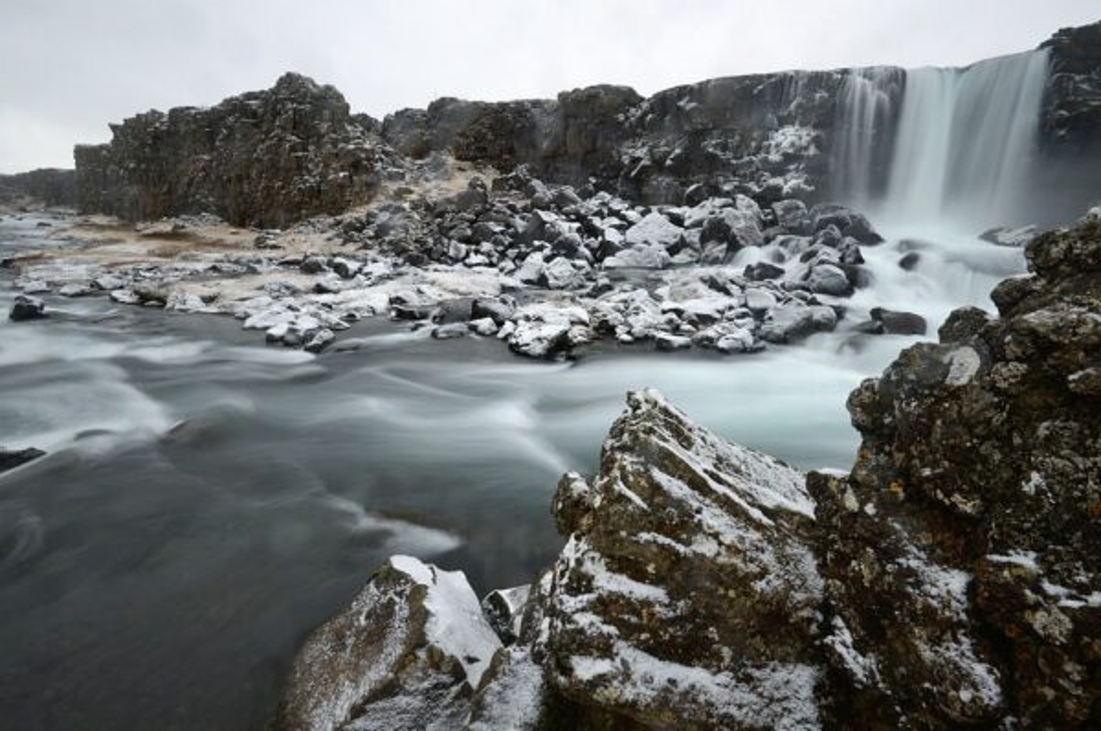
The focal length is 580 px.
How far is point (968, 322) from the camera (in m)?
2.410
